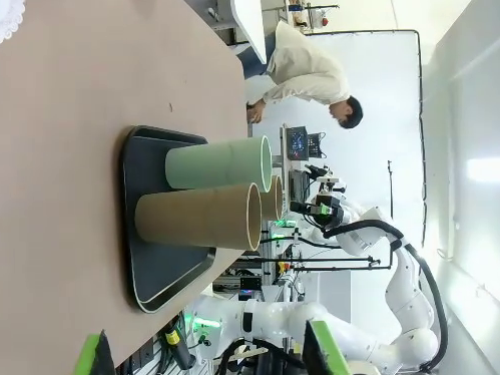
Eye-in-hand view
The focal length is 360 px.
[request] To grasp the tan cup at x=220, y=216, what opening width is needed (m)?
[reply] I'd say 0.069 meters.
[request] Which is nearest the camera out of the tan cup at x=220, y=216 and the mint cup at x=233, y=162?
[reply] The tan cup sits closer.
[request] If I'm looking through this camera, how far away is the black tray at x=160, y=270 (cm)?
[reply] Its depth is about 54.1 centimeters.
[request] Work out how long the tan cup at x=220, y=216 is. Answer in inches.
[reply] Approximately 6.7 inches.
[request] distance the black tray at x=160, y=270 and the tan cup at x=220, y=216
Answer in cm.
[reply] My estimate is 16.6 centimeters.
